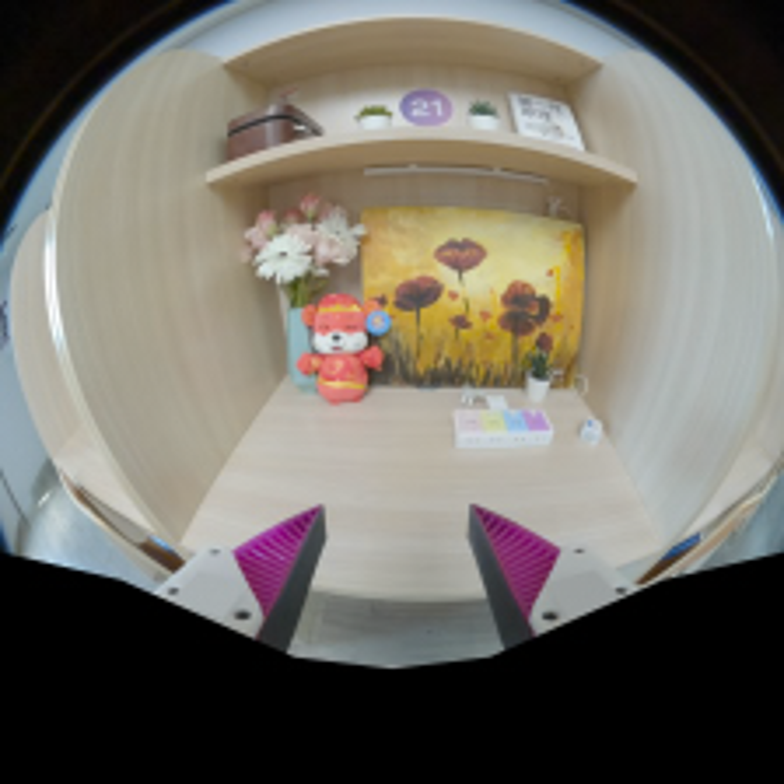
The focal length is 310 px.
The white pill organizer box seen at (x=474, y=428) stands 0.037 meters high.
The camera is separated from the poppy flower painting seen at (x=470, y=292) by 0.607 meters.
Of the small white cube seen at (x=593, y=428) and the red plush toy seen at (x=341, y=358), the red plush toy is taller.
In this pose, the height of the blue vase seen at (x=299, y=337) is 0.190 meters.
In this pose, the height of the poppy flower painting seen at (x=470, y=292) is 0.380 meters.
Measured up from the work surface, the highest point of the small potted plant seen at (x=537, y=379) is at 0.118 meters.
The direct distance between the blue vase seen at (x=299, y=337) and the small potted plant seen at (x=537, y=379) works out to 0.526 meters.
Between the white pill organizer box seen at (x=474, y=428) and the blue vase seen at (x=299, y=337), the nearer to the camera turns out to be the white pill organizer box.
